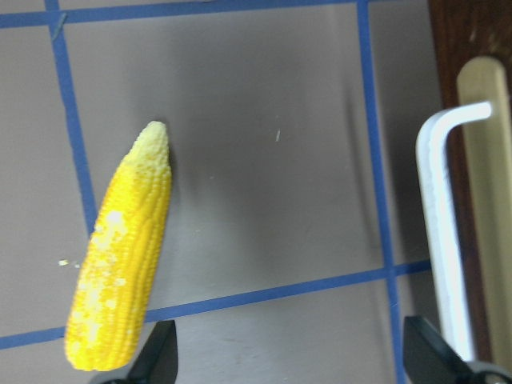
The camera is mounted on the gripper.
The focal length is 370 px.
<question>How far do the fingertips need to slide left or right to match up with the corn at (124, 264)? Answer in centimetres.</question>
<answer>10.5 centimetres left</answer>
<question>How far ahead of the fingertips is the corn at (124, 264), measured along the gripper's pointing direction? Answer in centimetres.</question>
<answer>9.5 centimetres</answer>
